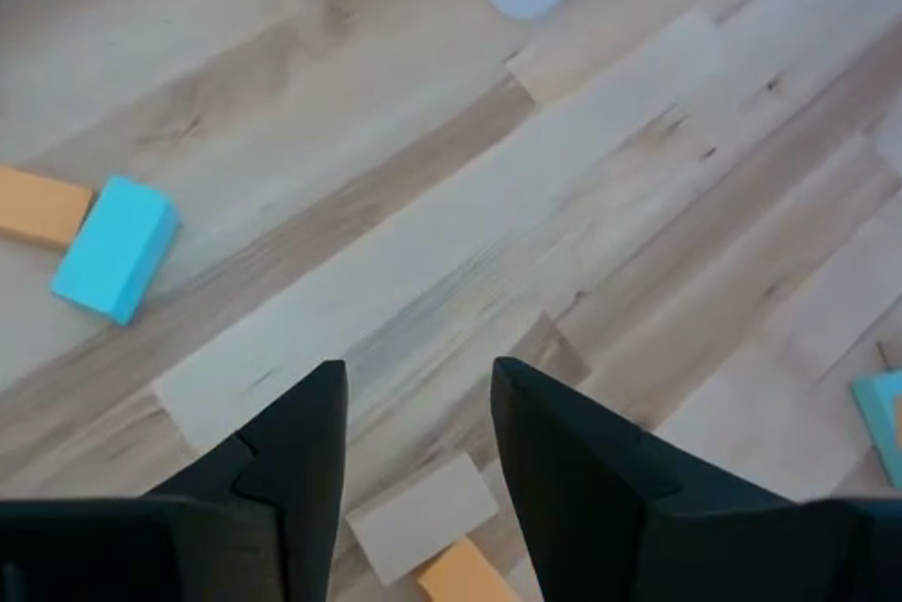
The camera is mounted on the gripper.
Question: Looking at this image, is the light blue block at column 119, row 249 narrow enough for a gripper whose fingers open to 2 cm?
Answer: No

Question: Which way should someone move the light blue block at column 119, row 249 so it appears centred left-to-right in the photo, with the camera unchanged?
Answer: Right

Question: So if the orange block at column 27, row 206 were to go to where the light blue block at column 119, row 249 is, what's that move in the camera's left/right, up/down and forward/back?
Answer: 4.9 cm to the right / 2.1 cm down / 1.2 cm back

